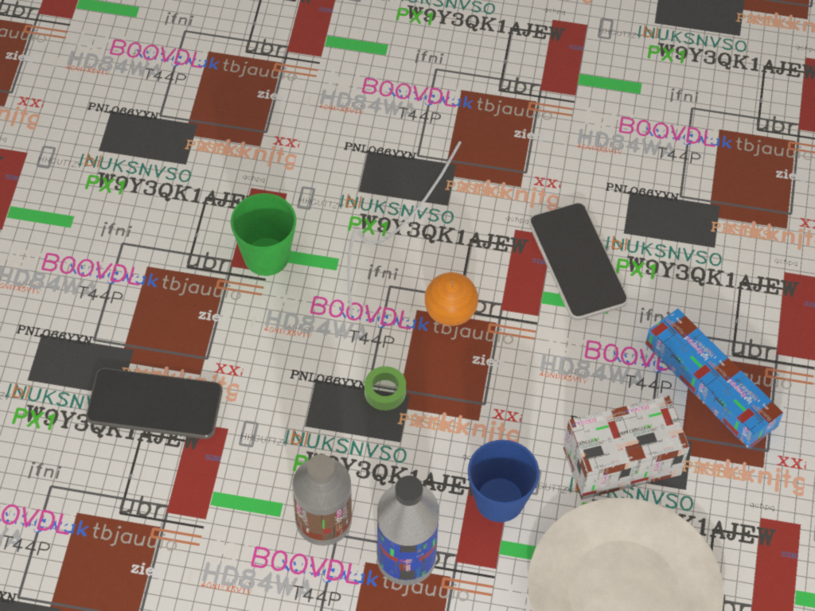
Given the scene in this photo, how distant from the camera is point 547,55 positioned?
8.806 ft

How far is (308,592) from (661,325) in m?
0.535

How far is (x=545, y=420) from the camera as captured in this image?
2.409 meters

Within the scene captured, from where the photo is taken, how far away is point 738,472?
237.8 centimetres

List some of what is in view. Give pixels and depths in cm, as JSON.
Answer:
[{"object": "box", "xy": [714, 378], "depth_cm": 239.8}, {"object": "cup", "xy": [502, 479], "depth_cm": 236.5}]

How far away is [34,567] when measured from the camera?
230.5 centimetres

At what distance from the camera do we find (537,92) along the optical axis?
2653 mm

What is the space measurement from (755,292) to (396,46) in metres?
0.584

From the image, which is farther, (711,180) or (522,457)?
(711,180)

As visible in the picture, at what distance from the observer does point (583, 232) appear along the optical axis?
99.78 inches

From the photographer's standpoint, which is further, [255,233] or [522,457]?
[255,233]

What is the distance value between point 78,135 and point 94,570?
1.995ft

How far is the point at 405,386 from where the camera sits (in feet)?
7.901

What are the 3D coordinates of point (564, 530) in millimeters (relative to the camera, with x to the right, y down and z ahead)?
(181, 258, 2320)

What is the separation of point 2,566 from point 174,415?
0.874 ft

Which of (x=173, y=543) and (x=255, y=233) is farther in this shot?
(x=255, y=233)

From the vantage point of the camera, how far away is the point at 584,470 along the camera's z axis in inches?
90.69

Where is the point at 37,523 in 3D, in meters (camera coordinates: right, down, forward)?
(-0.428, 0.252, 2.332)
